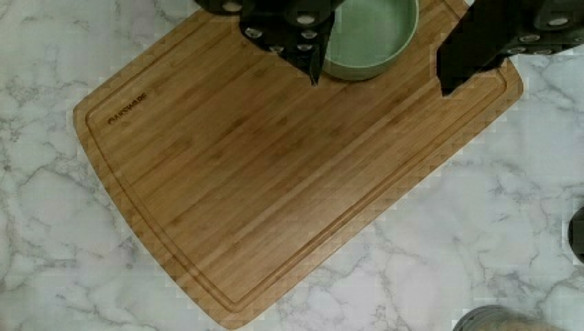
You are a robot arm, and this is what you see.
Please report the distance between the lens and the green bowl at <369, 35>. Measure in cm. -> 45.6 cm
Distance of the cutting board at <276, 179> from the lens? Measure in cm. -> 44.3 cm
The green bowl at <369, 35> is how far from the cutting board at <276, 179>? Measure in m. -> 0.184 m
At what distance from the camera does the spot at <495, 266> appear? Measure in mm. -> 439 mm
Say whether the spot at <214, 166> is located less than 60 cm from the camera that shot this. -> Yes
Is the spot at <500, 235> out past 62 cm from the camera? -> No
